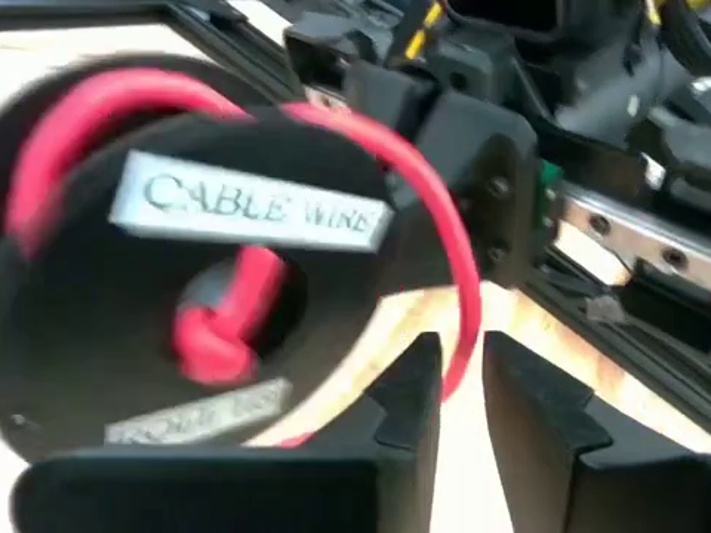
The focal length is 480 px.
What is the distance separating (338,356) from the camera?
0.331 ft

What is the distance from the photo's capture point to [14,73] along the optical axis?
1.240ft

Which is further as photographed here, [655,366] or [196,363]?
[655,366]

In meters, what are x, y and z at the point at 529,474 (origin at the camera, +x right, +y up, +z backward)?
(0.026, -0.031, -0.069)

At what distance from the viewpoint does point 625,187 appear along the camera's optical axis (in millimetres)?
118

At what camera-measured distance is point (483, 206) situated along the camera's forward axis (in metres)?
0.132

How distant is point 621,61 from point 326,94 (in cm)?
10.7

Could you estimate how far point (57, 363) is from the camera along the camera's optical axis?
0.065 metres

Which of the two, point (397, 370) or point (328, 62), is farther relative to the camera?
point (328, 62)

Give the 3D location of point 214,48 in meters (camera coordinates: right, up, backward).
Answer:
(-0.141, 0.221, -0.500)

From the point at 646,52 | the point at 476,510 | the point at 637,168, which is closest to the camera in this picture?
the point at 637,168

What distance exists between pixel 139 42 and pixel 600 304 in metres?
0.485

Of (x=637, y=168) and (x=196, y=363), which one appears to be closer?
(x=196, y=363)

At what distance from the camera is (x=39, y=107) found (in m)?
0.074

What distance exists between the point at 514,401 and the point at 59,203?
0.224 ft

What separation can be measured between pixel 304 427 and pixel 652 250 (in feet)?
0.669

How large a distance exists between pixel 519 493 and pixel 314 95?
6.58 inches

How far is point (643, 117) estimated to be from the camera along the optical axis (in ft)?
0.525

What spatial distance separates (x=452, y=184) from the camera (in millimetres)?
120

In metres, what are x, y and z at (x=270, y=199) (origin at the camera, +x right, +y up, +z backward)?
(-0.012, 0.010, -0.072)

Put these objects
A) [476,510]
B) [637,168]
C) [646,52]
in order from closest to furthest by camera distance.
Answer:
[637,168] < [646,52] < [476,510]

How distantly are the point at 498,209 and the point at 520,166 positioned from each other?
0.016m

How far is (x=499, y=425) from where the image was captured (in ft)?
0.277
